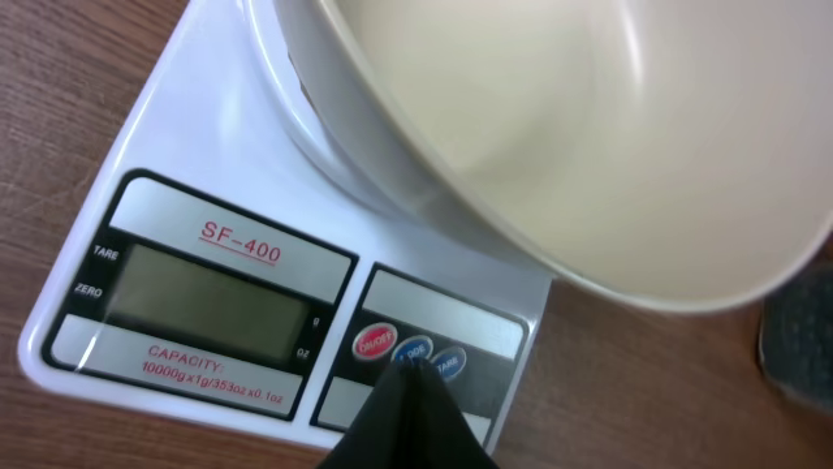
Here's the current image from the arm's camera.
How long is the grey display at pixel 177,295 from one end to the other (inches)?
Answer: 2.0 inches
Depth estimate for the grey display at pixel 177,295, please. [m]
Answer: 0.116 metres
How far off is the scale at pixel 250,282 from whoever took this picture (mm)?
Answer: 123 millimetres
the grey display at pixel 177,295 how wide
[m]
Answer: 0.019 metres
